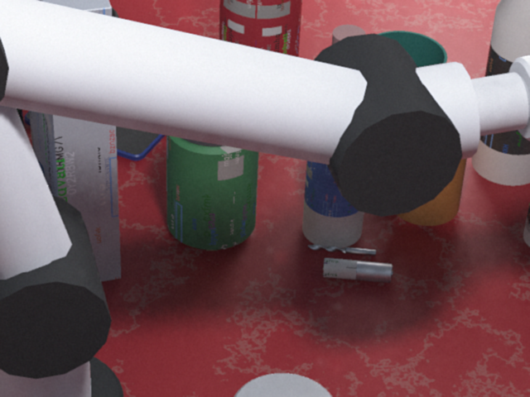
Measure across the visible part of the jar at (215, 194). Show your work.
True size ≈ 8.6 cm
Edge pixels: (166, 192), (256, 196)
Apparent size = √((256 − 166)² + (196 − 192)²) = 90 px
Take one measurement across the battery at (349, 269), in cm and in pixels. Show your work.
True size ≈ 6.5 cm
Edge pixels: (324, 267), (392, 273)
Apparent size = √((392 − 324)² + (273 − 267)²) = 68 px
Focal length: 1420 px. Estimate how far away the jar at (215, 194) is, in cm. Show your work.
Depth = focal length × true size / apparent size = 1420 × 8.6 / 90 = 135.7 cm
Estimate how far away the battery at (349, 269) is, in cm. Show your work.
Depth = focal length × true size / apparent size = 1420 × 6.5 / 68 = 135.7 cm
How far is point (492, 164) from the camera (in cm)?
148.4
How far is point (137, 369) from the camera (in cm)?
126.5
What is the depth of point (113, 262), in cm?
134.1
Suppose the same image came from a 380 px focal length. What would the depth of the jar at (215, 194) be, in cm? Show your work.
Depth = focal length × true size / apparent size = 380 × 8.6 / 90 = 36.3 cm
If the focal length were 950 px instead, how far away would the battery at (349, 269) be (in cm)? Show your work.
Depth = focal length × true size / apparent size = 950 × 6.5 / 68 = 90.8 cm
